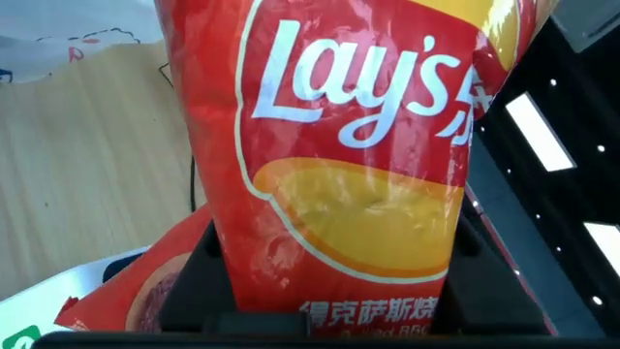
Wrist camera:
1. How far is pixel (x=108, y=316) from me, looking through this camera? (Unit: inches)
3.9 inches
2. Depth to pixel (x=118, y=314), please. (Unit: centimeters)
9.7 centimeters
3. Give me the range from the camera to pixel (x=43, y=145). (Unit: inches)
8.6 inches
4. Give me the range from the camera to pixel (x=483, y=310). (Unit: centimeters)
6.6 centimeters
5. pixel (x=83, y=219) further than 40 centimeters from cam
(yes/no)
no
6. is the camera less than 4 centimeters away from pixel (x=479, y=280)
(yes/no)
no
